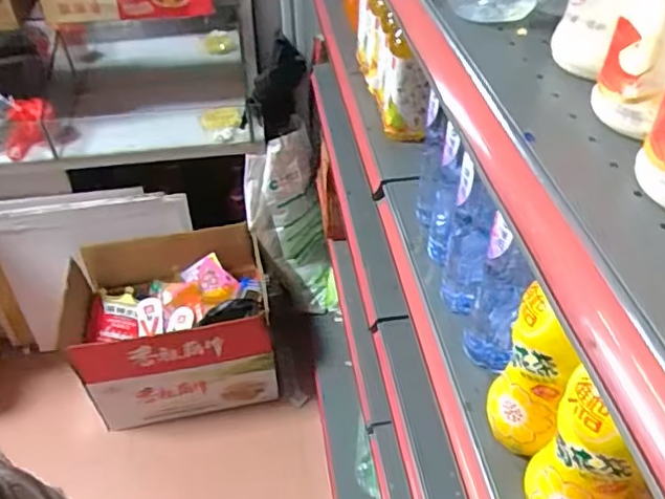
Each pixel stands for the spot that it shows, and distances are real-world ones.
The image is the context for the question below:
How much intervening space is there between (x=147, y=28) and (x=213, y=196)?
111.3cm

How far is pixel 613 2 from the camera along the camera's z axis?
342 mm

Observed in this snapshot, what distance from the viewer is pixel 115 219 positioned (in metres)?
1.852

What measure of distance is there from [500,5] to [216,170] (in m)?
1.409

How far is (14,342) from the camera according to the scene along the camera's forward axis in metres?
2.052

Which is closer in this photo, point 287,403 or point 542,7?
point 542,7

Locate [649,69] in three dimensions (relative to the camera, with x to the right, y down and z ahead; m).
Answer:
(0.164, -0.093, 0.306)

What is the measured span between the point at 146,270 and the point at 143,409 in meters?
0.438

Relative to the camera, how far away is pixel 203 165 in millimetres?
1778

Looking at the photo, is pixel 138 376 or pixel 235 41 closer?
pixel 138 376

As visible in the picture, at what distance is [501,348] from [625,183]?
27.0 centimetres

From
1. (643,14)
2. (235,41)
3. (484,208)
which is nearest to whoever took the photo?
(643,14)

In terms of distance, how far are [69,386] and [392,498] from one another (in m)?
1.280

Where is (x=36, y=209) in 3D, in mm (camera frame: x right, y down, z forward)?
(-899, -122, 1796)

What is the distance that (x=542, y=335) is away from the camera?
0.392 metres

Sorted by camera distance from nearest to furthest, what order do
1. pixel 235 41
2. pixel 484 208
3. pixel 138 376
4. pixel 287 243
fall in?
pixel 484 208, pixel 138 376, pixel 287 243, pixel 235 41

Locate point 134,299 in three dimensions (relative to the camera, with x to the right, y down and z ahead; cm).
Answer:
(-63.9, 16.0, 191.1)

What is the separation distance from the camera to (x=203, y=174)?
1.791 m

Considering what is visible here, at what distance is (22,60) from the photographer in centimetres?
211.5

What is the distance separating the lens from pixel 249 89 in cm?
188.2

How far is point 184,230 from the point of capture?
1.902m

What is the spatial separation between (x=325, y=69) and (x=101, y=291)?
982 mm

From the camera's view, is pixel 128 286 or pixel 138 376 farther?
pixel 128 286
